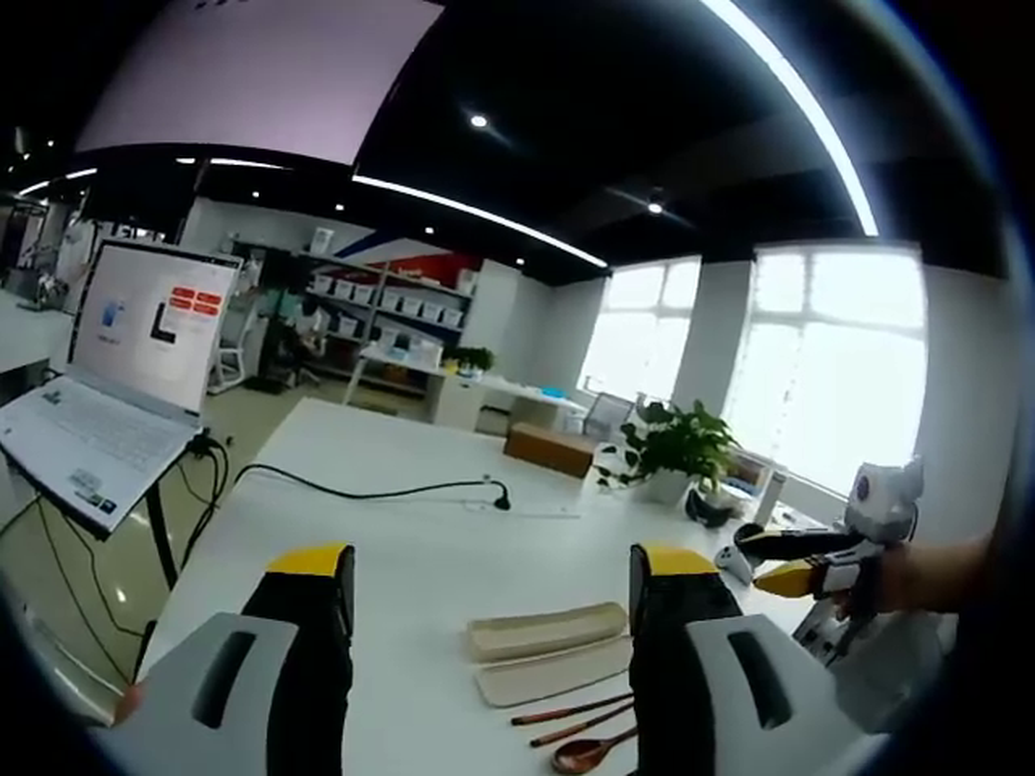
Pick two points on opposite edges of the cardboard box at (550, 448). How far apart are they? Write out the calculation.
Real size ≈ 28.6 cm
Edge pixels: (508, 437), (591, 460)
Size in pixels = sqrt((591 - 508)^2 + (460 - 437)^2) = 86 px
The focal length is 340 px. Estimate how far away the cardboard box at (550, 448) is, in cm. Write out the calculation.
Depth = focal length * real size / size in pixels = 340 * 28.6 / 86 = 113.1 cm
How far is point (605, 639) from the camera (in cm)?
36.3
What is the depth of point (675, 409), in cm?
108.9
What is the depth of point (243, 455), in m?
1.92
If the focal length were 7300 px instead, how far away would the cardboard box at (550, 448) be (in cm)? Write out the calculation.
Depth = focal length * real size / size in pixels = 7300 * 28.6 / 86 = 2427.7 cm
